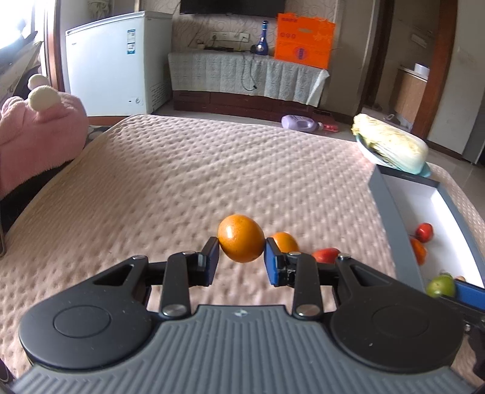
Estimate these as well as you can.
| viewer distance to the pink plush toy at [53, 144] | 10.4 in. |
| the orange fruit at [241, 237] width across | 1.1 in. |
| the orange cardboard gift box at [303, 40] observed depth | 52.1 in. |
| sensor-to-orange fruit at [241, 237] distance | 5.4 in. |
